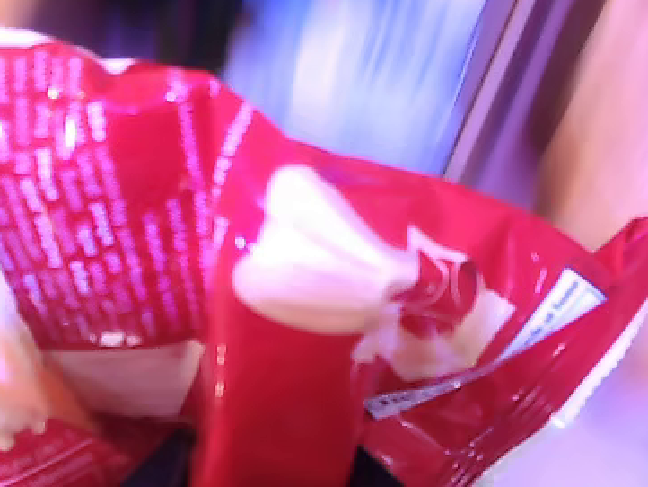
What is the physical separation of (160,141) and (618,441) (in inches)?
10.45

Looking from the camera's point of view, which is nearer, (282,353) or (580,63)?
(282,353)

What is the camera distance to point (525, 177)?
0.337 meters

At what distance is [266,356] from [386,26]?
269mm

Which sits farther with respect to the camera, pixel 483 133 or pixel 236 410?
pixel 483 133

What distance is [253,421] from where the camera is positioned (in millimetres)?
110

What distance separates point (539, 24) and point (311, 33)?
0.305 ft

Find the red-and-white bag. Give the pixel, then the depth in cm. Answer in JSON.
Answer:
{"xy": [253, 304], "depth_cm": 10.6}

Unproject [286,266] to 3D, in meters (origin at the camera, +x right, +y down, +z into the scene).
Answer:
(-0.005, 0.003, 0.107)

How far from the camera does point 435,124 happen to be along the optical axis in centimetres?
34.0

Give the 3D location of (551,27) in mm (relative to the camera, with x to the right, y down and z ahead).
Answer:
(92, -87, 347)

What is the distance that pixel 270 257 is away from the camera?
107mm

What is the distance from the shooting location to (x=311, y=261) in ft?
0.352

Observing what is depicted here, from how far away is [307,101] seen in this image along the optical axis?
0.346 metres

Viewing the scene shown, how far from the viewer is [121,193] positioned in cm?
12.1

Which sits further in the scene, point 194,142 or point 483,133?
point 483,133

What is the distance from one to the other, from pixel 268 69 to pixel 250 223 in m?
0.258

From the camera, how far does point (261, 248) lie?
0.107 m
